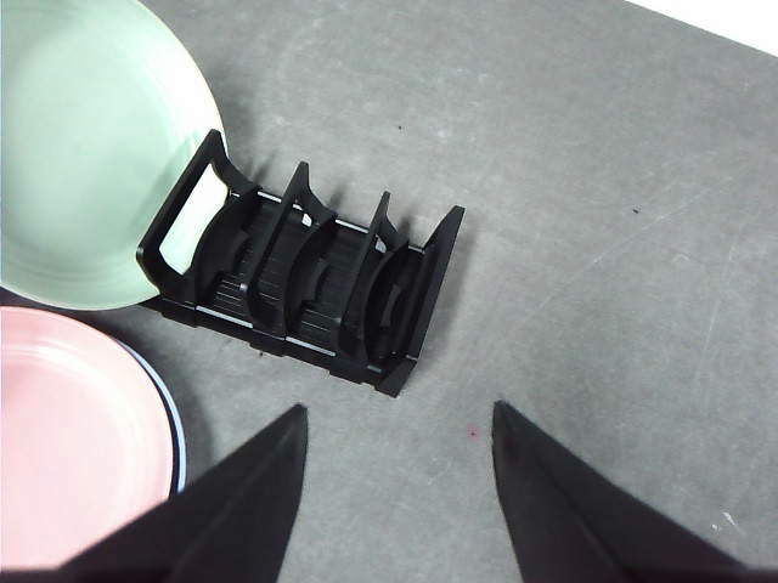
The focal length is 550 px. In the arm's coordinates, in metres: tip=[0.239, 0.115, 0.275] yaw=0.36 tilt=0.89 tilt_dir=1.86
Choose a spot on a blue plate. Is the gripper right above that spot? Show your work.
Blue plate: pixel (174, 425)
Where the gripper would land: (358, 538)
Offset right in the image ~ -0.114 m
Offset up in the image ~ 0.057 m
Image right, in the arm's axes = (cos(yaw), sin(yaw)) = (cos(0.36), sin(0.36)) = (0.936, 0.352)
Image up, in the arm's axes = (-sin(yaw), cos(yaw)) = (-0.352, 0.936)
Move = offset right * image right + offset up * image up = -0.114 * (0.936, 0.352) + 0.057 * (-0.352, 0.936) = (-0.127, 0.013) m
Goal = tip + move = (0.239, 0.115) + (-0.127, 0.013) = (0.112, 0.128) m
Length of the move = sqrt((-0.127)**2 + 0.013**2) = 0.128 m
Lined up (within 0.02 m)? 0.128 >= 0.02, so no
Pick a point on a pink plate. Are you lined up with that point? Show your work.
Pink plate: pixel (61, 439)
Where the gripper would land: (358, 538)
Offset right in the image ~ -0.181 m
Offset up in the image ~ 0.050 m
Image right, in the arm's axes = (cos(yaw), sin(yaw)) = (cos(0.36), sin(0.36)) = (0.936, 0.352)
Image up, in the arm's axes = (-sin(yaw), cos(yaw)) = (-0.352, 0.936)
Move = offset right * image right + offset up * image up = -0.181 * (0.936, 0.352) + 0.050 * (-0.352, 0.936) = (-0.187, -0.017) m
Goal = tip + move = (0.239, 0.115) + (-0.187, -0.017) = (0.052, 0.098) m
Length of the move = sqrt((-0.187)**2 + (-0.017)**2) = 0.188 m
Lined up (within 0.02 m)? 0.188 >= 0.02, so no
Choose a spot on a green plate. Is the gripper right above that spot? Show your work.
Green plate: pixel (85, 135)
Where the gripper would land: (358, 538)
Offset right in the image ~ -0.186 m
Offset up in the image ~ 0.223 m
Image right, in the arm's axes = (cos(yaw), sin(yaw)) = (cos(0.36), sin(0.36)) = (0.936, 0.352)
Image up, in the arm's axes = (-sin(yaw), cos(yaw)) = (-0.352, 0.936)
Move = offset right * image right + offset up * image up = -0.186 * (0.936, 0.352) + 0.223 * (-0.352, 0.936) = (-0.253, 0.143) m
Goal = tip + move = (0.239, 0.115) + (-0.253, 0.143) = (-0.014, 0.258) m
Length of the move = sqrt((-0.253)**2 + 0.143**2) = 0.291 m
Lined up (within 0.02 m)? 0.291 >= 0.02, so no
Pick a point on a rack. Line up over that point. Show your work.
Rack: pixel (310, 286)
Where the gripper would land: (358, 538)
Offset right in the image ~ -0.042 m
Offset up in the image ~ 0.163 m
Image right, in the arm's axes = (cos(yaw), sin(yaw)) = (cos(0.36), sin(0.36)) = (0.936, 0.352)
Image up, in the arm's axes = (-sin(yaw), cos(yaw)) = (-0.352, 0.936)
Move = offset right * image right + offset up * image up = -0.042 * (0.936, 0.352) + 0.163 * (-0.352, 0.936) = (-0.097, 0.138) m
Goal = tip + move = (0.239, 0.115) + (-0.097, 0.138) = (0.142, 0.253) m
Length of the move = sqrt((-0.097)**2 + 0.138**2) = 0.169 m
Lined up to begin with (within 0.02 m)? 0.169 >= 0.02, so no
